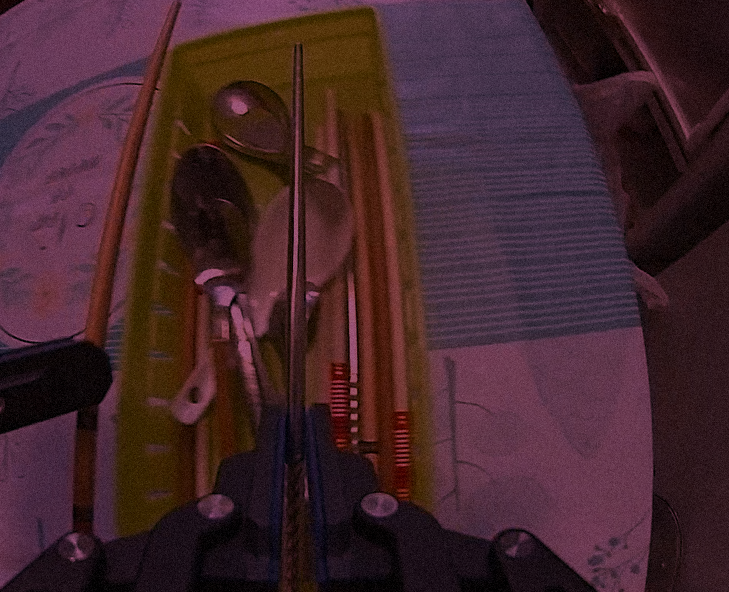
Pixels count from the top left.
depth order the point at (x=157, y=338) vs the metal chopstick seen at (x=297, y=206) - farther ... the point at (x=157, y=338)
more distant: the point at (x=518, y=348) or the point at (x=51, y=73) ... the point at (x=51, y=73)
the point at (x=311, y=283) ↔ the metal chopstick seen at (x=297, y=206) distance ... 6cm
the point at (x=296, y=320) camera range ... 13cm
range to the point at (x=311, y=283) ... 19cm
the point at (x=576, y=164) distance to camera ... 21cm
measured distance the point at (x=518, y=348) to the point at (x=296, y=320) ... 11cm
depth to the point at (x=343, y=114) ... 23cm
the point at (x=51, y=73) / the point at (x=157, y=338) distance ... 30cm
